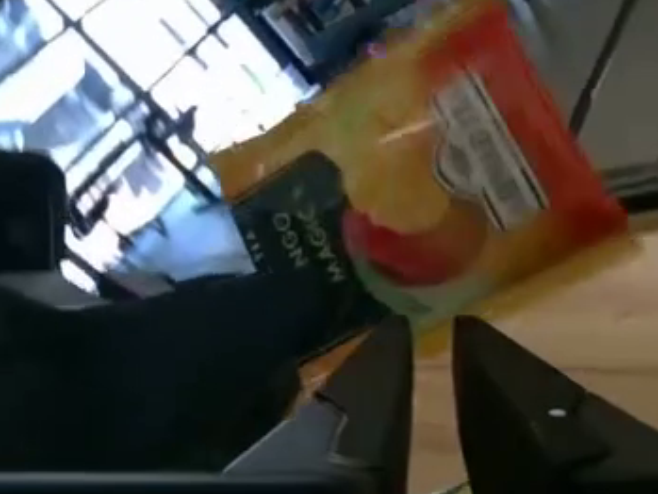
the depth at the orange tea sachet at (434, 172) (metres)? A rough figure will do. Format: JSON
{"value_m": 0.12}
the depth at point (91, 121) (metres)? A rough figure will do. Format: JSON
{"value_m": 3.97}
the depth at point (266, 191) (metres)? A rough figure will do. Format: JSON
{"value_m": 0.14}
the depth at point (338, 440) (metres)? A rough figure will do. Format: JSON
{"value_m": 0.06}
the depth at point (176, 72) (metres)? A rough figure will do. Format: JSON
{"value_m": 4.05}
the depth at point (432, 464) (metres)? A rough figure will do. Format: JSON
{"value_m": 0.40}
